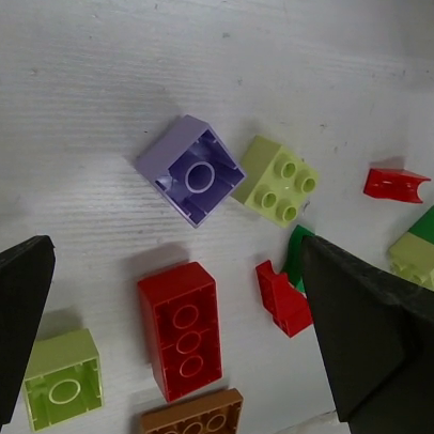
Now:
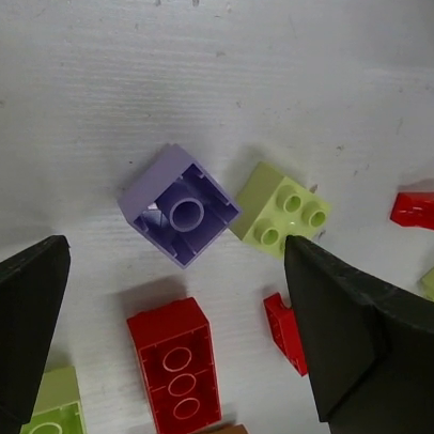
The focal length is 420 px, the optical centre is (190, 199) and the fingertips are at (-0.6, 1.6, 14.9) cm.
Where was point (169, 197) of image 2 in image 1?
[185, 160]
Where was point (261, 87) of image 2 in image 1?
[259, 67]
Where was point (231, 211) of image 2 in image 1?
[237, 175]
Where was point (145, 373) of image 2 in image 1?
[158, 330]
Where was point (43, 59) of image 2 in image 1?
[73, 32]
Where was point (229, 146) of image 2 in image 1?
[231, 120]
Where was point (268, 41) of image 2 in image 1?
[266, 26]
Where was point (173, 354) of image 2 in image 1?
[182, 311]
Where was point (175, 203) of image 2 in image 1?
[191, 166]
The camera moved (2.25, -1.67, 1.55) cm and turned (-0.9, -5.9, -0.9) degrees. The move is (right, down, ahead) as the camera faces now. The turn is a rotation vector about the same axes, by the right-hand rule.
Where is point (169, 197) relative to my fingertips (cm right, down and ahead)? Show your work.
Match in image 1: (185, 160)
Lens distortion: small
Corrected for the turn = (185, 160) rotated by (0.9, 5.9, 0.9) degrees = (229, 153)
Parallax in x = 229 - 169 = 60 px
Pixels from centre = 229 - 190 = 39 px
Depth = (focal length × move right - pixels from centre × move ahead) / parallax = (420 × 2.25 - 39 × 1.55) / 60 = (945 - 60.45) / 60 = 884.55 / 60 = 14.7 cm
Right of the camera = (x - centre x) × depth / focal length = (169 - 190) × 14.7 / 420 = -0.7 cm
Down from the camera = (y - centre y) × depth / focal length = (197 - 199) × 14.7 / 420 = -0.1 cm
Offset = (right, down, depth) - fingertips = (-0.7, -0.1, 14.7) - (-0.6, 1.6, 14.9) = (-0.1, -1.7, -0.2) cm
Is that point where the fingertips would close? maybe
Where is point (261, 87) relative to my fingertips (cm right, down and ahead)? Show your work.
Match in image 1: (259, 67)
Lens distortion: small
Corrected for the turn = (259, 67) rotated by (0.9, 5.9, 0.9) degrees = (307, 58)
Parallax in x = 307 - 261 = 46 px
Pixels from centre = 307 - 190 = 117 px
Depth = (focal length × move right - pixels from centre × move ahead) / parallax = (420 × 2.25 - 117 × 1.55) / 46 = (945 - 181.35) / 46 = 763.65 / 46 = 16.6 cm
Right of the camera = (x - centre x) × depth / focal length = (261 - 190) × 16.6 / 420 = 2.8 cm
Down from the camera = (y - centre y) × depth / focal length = (87 - 199) × 16.6 / 420 = -4.4 cm
Offset = (right, down, depth) - fingertips = (2.8, -4.4, 16.6) - (-0.6, 1.6, 14.9) = (3.4, -6.0, 1.7) cm
Is that point where the fingertips would close? no
